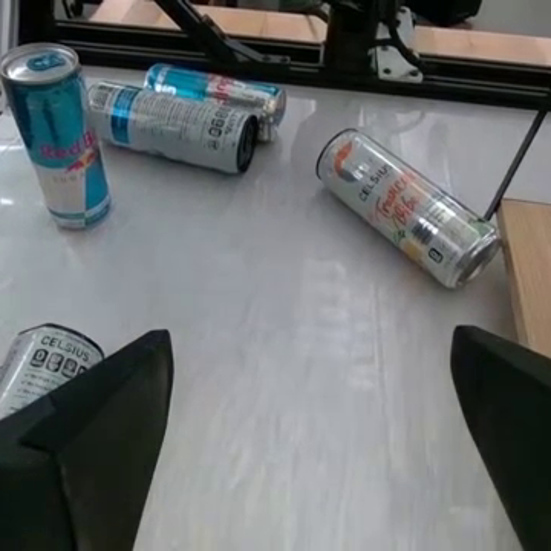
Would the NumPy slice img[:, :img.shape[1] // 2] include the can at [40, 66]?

yes

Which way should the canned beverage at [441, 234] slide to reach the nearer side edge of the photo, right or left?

right

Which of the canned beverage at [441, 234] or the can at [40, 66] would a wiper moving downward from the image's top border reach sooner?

the can

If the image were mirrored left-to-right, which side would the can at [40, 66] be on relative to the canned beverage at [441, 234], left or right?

right

